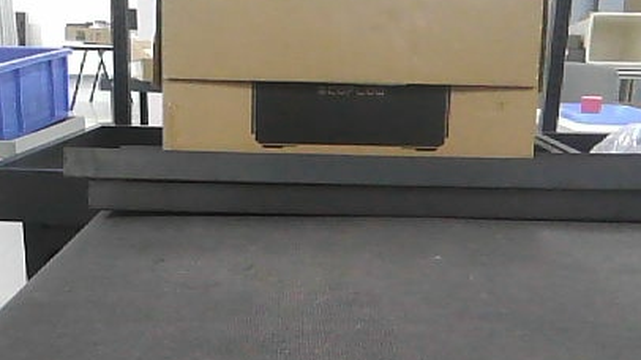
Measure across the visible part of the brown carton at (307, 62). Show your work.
Actual span: about 46.4 cm
Endpoints: (160, 60), (539, 67)
Span in pixels = sqrt((539 - 160)^2 + (67 - 60)^2) = 379 px
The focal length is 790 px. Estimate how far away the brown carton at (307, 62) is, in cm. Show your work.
Depth = focal length * actual span / span in pixels = 790 * 46.4 / 379 = 96.7 cm
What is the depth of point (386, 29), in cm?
94.2
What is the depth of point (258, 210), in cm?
98.2
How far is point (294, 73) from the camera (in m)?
0.95
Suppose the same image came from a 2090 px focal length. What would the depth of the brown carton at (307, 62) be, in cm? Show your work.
Depth = focal length * actual span / span in pixels = 2090 * 46.4 / 379 = 255.9 cm
